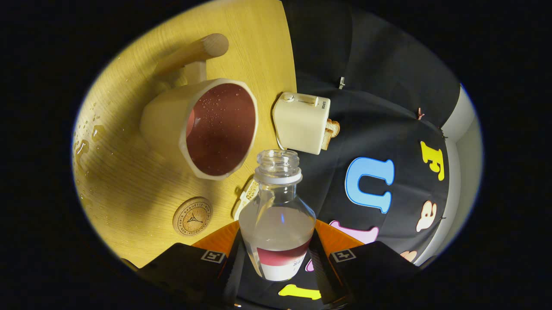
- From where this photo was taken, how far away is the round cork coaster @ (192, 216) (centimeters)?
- About 18.7 cm from the camera.
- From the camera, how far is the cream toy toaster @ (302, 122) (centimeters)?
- Looks like 36.4 cm.
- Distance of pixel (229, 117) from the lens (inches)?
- Close to 5.0 in.
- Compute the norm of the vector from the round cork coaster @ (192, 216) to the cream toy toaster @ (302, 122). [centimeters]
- Roughly 35.3 cm in a straight line.
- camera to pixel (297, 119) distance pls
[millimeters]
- 361 mm from the camera.
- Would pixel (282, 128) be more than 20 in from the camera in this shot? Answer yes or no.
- no
